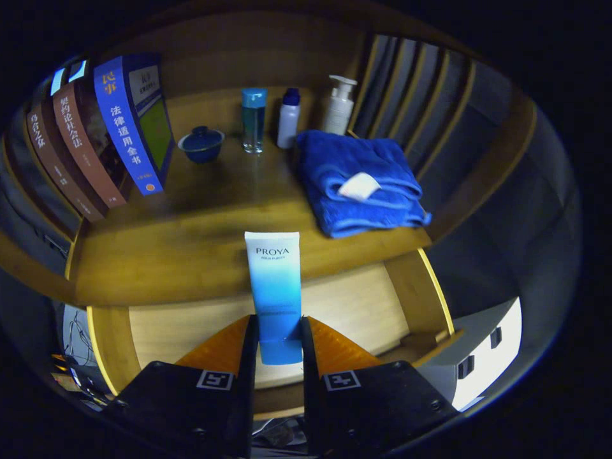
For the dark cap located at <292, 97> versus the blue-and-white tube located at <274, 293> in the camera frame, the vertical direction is up.
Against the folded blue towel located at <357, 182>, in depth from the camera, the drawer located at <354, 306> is farther.
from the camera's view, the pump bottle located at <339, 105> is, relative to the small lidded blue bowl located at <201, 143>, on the right.
